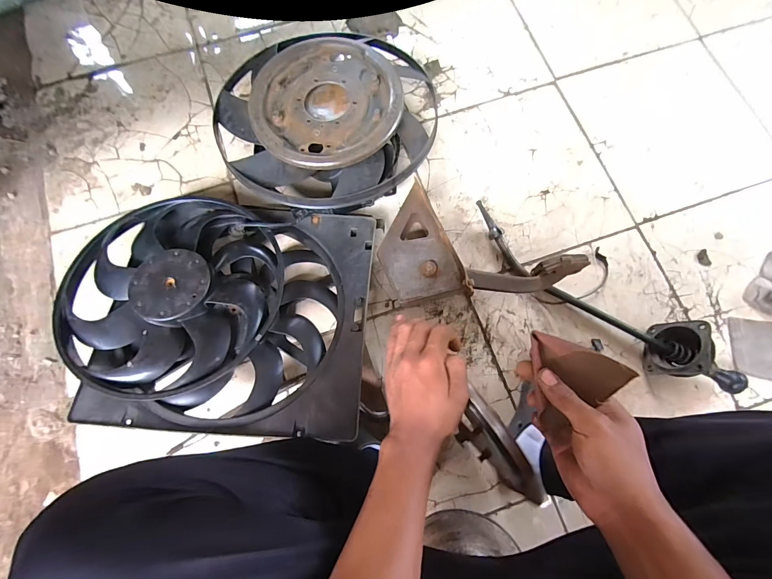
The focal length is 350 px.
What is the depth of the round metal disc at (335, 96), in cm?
67.2
